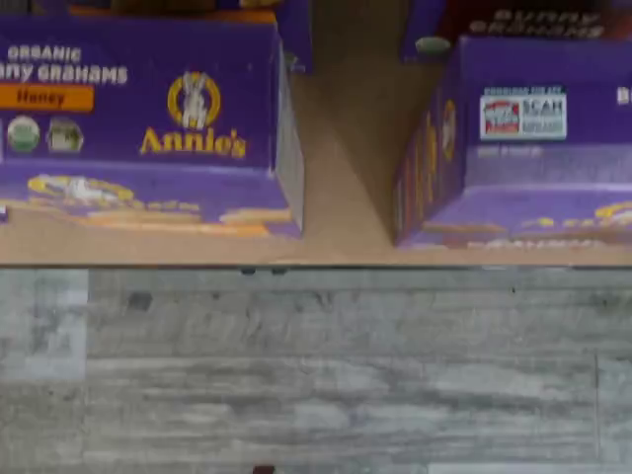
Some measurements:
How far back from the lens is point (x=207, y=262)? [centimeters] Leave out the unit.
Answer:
37.7
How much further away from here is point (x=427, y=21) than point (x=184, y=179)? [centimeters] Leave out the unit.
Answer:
13.9
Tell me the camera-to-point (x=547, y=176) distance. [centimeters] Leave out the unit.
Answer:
17.5
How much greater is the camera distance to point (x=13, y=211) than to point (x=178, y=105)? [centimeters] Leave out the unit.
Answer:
20.1
